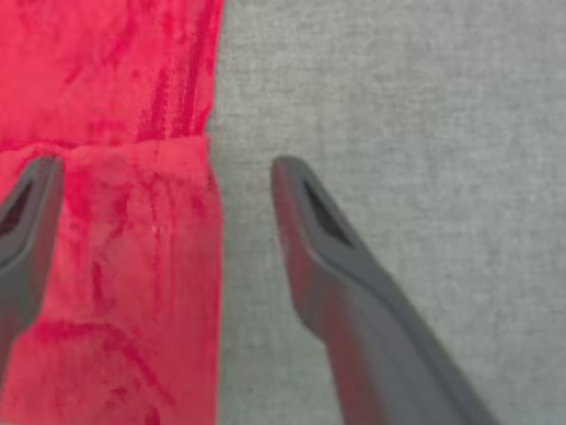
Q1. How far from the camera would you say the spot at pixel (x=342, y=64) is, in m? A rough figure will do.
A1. 0.16 metres, roughly.

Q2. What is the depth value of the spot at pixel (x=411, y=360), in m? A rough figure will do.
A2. Somewhere near 0.07 metres.

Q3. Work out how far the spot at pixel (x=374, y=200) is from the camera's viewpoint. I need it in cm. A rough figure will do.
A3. About 17 centimetres.

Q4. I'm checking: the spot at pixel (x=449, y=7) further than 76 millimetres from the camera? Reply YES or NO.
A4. YES.

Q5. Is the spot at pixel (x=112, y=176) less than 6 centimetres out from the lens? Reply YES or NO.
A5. NO.

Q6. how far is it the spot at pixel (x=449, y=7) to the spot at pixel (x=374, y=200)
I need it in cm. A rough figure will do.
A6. Looks like 6 centimetres.

